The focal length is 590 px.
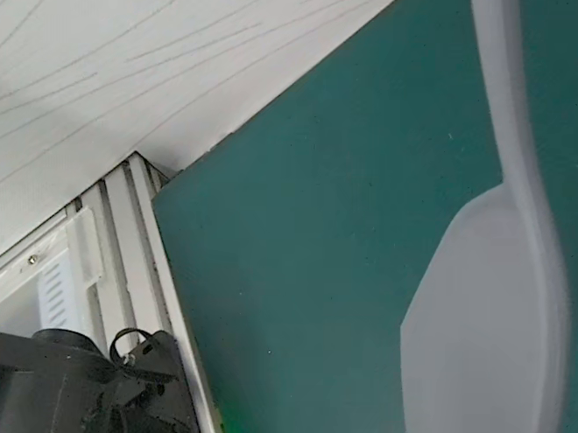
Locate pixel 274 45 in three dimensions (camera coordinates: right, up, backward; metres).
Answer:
(-0.007, 0.152, -0.585)

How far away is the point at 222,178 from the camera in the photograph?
1.787 feet

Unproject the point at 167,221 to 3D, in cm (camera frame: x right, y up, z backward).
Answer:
(-10.1, -0.5, -55.4)

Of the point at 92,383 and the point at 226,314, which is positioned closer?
the point at 92,383

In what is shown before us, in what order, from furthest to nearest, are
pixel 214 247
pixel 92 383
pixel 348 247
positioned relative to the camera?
pixel 214 247 > pixel 348 247 > pixel 92 383

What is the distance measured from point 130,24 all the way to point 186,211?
0.152m

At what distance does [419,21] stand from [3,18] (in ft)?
1.090

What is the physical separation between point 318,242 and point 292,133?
0.385 ft

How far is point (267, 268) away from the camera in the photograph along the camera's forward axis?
465 millimetres

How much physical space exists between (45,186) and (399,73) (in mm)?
350

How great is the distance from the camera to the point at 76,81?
0.556 meters

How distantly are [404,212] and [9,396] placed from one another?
0.260 metres

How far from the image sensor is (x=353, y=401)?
0.370m

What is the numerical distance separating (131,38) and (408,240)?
0.298 metres

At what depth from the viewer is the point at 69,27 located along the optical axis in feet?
1.727

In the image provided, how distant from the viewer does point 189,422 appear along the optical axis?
0.416 meters

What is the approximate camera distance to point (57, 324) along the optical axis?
0.552m

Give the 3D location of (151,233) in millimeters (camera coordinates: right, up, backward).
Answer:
(-115, -15, -555)

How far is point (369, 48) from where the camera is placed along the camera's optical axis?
21.08 inches

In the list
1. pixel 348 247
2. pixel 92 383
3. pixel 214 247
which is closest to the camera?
pixel 92 383

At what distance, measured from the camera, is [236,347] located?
442 mm

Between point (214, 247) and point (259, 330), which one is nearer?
point (259, 330)
